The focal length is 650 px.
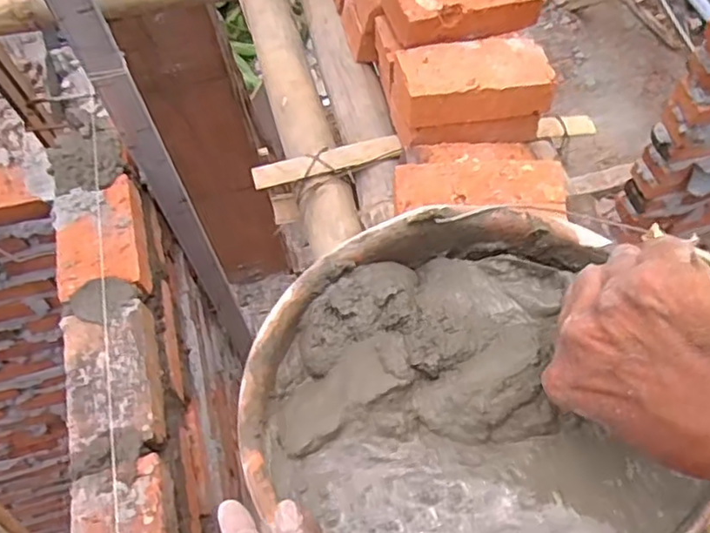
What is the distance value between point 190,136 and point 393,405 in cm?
207.2

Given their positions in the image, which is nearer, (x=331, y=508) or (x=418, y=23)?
(x=331, y=508)

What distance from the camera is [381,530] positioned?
347 mm

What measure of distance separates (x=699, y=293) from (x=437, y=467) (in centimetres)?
16.7

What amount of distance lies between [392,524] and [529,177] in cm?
36.7

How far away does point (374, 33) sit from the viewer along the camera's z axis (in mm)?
762

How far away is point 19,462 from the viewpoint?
180.4 cm

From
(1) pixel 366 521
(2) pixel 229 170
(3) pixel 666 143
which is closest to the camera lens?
(1) pixel 366 521

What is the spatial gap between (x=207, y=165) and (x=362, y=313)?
2070 mm

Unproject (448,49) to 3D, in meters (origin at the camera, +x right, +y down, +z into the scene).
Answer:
(0.100, -0.231, 0.689)

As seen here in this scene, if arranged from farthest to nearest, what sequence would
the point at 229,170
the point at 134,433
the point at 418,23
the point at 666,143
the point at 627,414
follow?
1. the point at 229,170
2. the point at 666,143
3. the point at 418,23
4. the point at 134,433
5. the point at 627,414

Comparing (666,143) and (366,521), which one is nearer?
(366,521)

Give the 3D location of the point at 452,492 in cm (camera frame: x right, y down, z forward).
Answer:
(5.3, 12.3, 35.3)

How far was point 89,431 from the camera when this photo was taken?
1.997 feet

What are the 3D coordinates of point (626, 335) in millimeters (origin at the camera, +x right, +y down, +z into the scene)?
(124, 32, 290)

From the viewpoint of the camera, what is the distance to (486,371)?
376 millimetres

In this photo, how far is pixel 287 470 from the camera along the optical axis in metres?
0.380

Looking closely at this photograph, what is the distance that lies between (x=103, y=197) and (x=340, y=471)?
514 mm

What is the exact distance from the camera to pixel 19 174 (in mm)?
976

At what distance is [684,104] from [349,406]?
1124 millimetres

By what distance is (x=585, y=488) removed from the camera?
355mm

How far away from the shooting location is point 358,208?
72.9cm

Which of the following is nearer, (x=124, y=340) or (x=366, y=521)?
(x=366, y=521)
